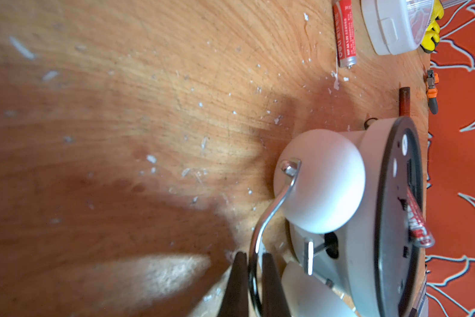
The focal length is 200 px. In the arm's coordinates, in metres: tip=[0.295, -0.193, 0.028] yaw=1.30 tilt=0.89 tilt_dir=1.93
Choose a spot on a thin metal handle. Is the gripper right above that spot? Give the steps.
Thin metal handle: at (290, 165)
Where the gripper would land: (242, 253)
Gap right in the picture ≈ 0.007 m
Gap up in the picture ≈ 0.043 m
Picture right, in the arm's axes = (cos(yaw), sin(yaw)) = (cos(1.30), sin(1.30)) = (0.267, 0.964)
Picture up, in the arm's axes = (-sin(yaw), cos(yaw)) = (-0.964, 0.267)
Move = gap right × picture right + gap up × picture up = 0.007 × (0.267, 0.964) + 0.043 × (-0.964, 0.267) = (-0.040, 0.018) m
Target = tip + move = (0.295, -0.193) + (-0.040, 0.018) = (0.255, -0.175) m
Length of the move = √((-0.040)² + 0.018²) = 0.044 m
Lined up (within 0.02 m)? 0.044 ≥ 0.02, so no
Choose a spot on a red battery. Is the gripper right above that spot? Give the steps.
Red battery: at (343, 7)
Where the gripper would land: (242, 253)
Gap right in the picture ≈ 0.093 m
Gap up in the picture ≈ 0.156 m
Picture right, in the arm's axes = (cos(yaw), sin(yaw)) = (cos(1.30), sin(1.30)) = (0.267, 0.964)
Picture up, in the arm's axes = (-sin(yaw), cos(yaw)) = (-0.964, 0.267)
Move = gap right × picture right + gap up × picture up = 0.093 × (0.267, 0.964) + 0.156 × (-0.964, 0.267) = (-0.126, 0.131) m
Target = tip + move = (0.295, -0.193) + (-0.126, 0.131) = (0.169, -0.062) m
Length of the move = √((-0.126)² + 0.131²) = 0.182 m
Lined up (within 0.02 m)? 0.182 ≥ 0.02, so no
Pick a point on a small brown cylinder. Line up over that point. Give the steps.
Small brown cylinder: at (405, 90)
Where the gripper would land: (242, 253)
Gap right in the picture ≈ 0.323 m
Gap up in the picture ≈ 0.137 m
Picture right, in the arm's axes = (cos(yaw), sin(yaw)) = (cos(1.30), sin(1.30)) = (0.267, 0.964)
Picture up, in the arm's axes = (-sin(yaw), cos(yaw)) = (-0.964, 0.267)
Move = gap right × picture right + gap up × picture up = 0.323 × (0.267, 0.964) + 0.137 × (-0.964, 0.267) = (-0.046, 0.348) m
Target = tip + move = (0.295, -0.193) + (-0.046, 0.348) = (0.249, 0.155) m
Length of the move = √((-0.046)² + 0.348²) = 0.351 m
Lined up before the move (within 0.02 m)? 0.351 ≥ 0.02, so no
